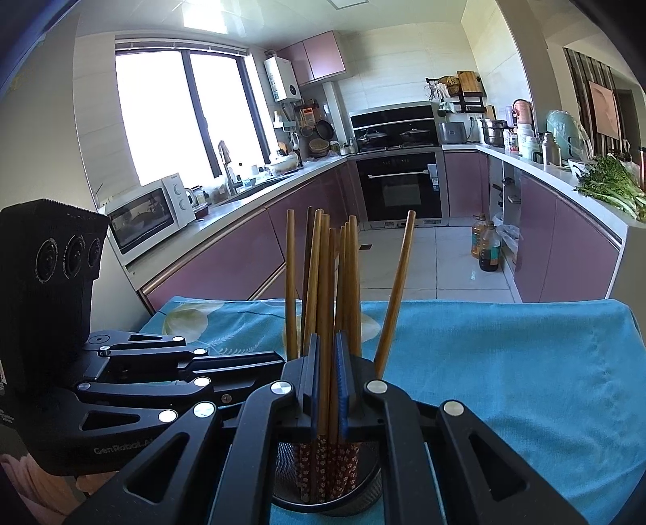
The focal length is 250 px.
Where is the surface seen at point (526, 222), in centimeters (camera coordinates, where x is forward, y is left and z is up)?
(89.4, -98.8, 28.1)

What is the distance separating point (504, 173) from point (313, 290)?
1.645 meters

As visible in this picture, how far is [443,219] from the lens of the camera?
210.3 centimetres

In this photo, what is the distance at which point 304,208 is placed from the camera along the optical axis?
4.850 ft

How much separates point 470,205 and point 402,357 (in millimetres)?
2202

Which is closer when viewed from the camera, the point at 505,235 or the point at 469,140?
the point at 505,235

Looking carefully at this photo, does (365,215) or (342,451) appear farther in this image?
(365,215)

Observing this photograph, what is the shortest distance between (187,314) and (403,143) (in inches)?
88.97

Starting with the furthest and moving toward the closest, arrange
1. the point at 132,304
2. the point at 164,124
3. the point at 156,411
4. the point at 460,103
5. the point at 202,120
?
the point at 460,103, the point at 202,120, the point at 164,124, the point at 132,304, the point at 156,411

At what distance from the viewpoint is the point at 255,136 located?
2.020m

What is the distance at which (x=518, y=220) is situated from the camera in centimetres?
115.3

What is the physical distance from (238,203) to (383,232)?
1.584 meters

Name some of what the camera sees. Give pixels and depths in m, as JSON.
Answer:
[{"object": "gripped chopstick", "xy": [323, 283], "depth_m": 0.142}]

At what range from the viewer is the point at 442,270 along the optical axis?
63.08 inches

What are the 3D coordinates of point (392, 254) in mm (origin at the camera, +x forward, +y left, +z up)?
(1954, -548, 203)

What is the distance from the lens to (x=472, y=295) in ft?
4.323

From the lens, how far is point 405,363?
25.5 centimetres

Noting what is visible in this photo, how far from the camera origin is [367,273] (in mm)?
1819
